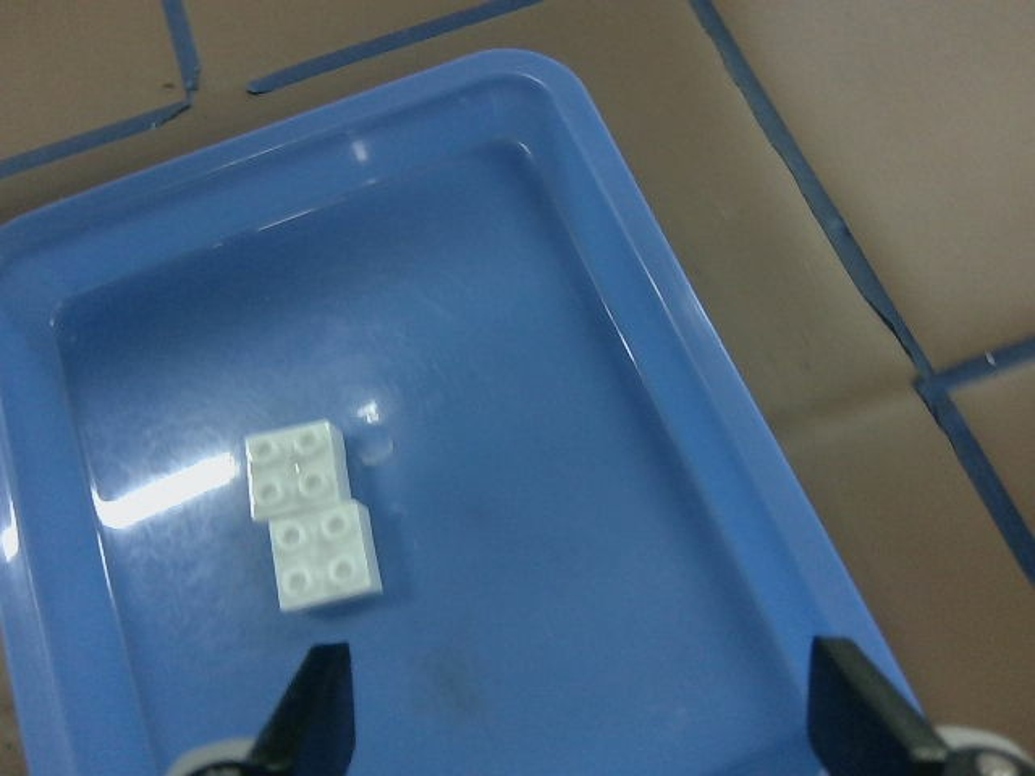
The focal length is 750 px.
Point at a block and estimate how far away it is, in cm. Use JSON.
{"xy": [296, 464], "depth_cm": 27.2}
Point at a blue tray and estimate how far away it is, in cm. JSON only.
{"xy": [429, 265], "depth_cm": 31.7}
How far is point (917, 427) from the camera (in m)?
0.285
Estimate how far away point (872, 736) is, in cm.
11.9
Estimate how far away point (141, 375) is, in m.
0.307
